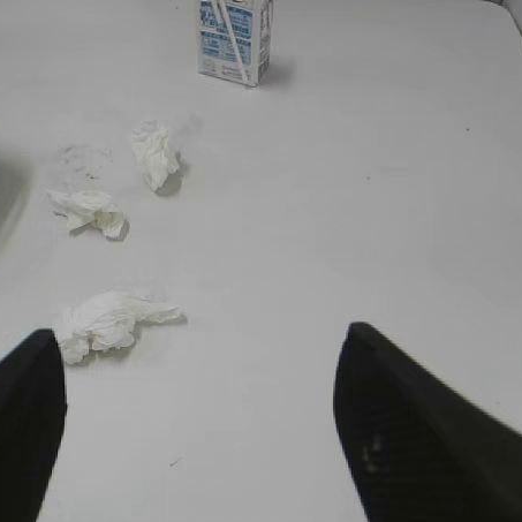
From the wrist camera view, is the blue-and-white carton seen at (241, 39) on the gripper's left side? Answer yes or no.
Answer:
No.
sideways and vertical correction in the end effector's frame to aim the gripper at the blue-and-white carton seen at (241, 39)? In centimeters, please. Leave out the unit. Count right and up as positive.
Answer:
[4, 4]
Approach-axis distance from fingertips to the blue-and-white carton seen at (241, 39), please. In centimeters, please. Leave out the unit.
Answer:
44
